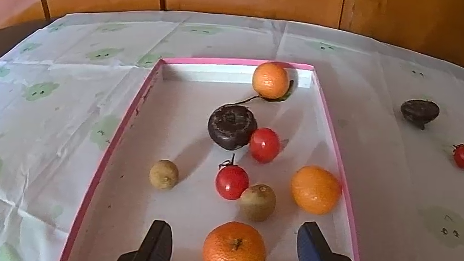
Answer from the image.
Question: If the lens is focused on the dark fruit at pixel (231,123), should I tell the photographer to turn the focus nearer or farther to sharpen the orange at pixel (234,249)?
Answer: nearer

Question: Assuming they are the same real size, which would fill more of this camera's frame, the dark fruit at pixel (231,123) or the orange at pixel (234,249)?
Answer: the orange

